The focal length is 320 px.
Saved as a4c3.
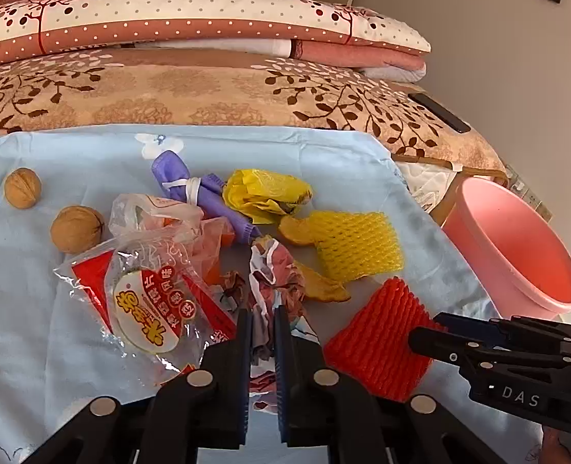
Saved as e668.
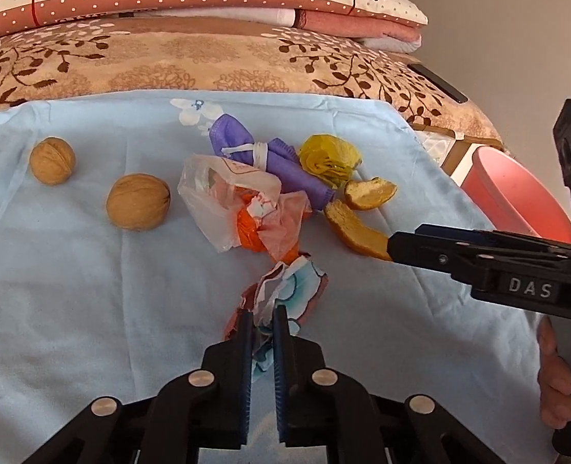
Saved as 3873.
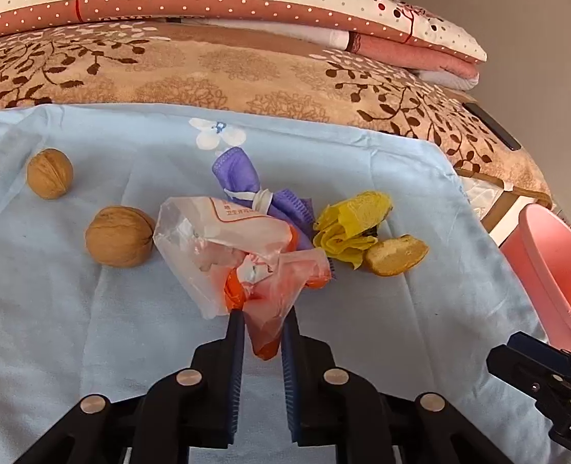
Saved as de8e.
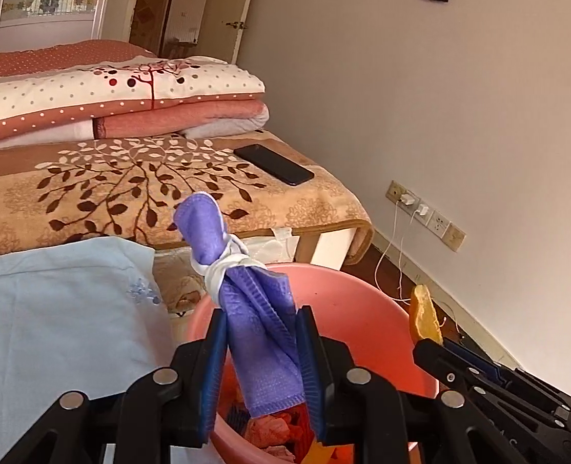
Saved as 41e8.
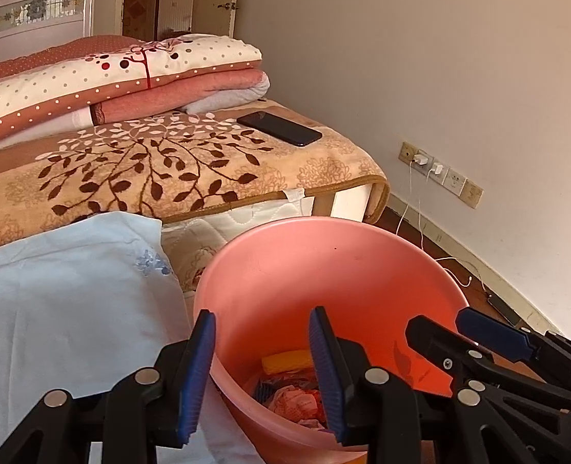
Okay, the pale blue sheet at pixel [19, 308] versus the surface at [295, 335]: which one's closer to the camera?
That's the pale blue sheet at pixel [19, 308].
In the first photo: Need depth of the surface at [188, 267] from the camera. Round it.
That's 15cm.
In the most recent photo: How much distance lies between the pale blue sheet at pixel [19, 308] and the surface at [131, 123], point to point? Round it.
About 42cm, straight-line.
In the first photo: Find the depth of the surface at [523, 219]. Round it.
I'd say 38cm.
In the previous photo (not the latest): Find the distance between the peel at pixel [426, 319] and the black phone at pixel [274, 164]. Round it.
About 45cm apart.
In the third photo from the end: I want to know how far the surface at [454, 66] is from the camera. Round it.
Looks like 58cm.
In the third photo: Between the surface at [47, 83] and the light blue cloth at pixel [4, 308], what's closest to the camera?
The light blue cloth at pixel [4, 308] is nearer.
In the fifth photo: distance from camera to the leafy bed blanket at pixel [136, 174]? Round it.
It's about 38cm away.
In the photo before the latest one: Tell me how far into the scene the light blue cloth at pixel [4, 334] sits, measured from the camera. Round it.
I'd estimate 19cm.
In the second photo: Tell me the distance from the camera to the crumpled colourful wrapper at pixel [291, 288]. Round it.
The depth is 14cm.
